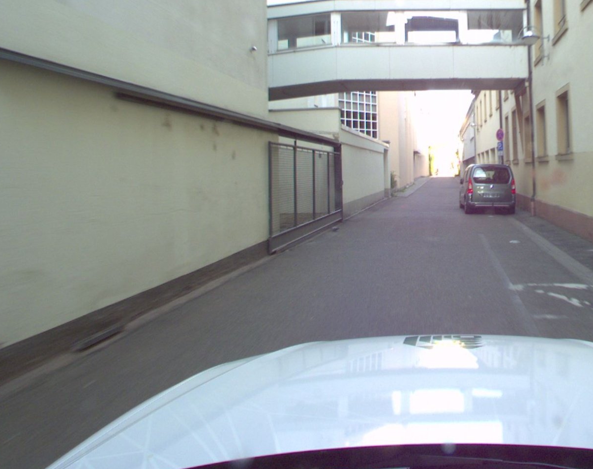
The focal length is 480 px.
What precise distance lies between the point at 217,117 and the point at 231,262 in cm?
208

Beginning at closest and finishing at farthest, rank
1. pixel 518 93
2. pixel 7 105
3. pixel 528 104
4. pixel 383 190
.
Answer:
pixel 7 105 < pixel 528 104 < pixel 518 93 < pixel 383 190

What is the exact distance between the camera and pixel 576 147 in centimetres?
916

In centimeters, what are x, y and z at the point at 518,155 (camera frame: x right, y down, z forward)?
(859, -289, 1716)

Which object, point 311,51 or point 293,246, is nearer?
point 293,246

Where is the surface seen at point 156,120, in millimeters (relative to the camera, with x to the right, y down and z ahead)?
(-1461, -1249, 5747)

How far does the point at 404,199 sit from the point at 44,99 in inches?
920

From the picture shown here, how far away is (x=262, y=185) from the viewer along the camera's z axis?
8764 millimetres

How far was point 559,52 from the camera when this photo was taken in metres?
9.87

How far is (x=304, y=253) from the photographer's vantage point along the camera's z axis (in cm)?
959

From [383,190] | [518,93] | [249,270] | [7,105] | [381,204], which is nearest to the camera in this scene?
[7,105]

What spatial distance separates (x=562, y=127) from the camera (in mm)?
10489

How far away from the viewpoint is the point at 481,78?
13950mm

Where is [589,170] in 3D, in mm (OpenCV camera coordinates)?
(5718, -1129, 8281)

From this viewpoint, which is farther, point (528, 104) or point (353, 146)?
point (353, 146)

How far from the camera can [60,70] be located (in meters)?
4.48

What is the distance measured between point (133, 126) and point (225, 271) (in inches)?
105

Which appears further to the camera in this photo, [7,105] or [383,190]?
[383,190]

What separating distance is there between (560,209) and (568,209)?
691 millimetres

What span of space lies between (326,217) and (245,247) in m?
5.01

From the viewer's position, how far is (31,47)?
421cm

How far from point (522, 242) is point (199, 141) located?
22.2ft

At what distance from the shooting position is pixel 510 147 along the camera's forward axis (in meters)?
19.2
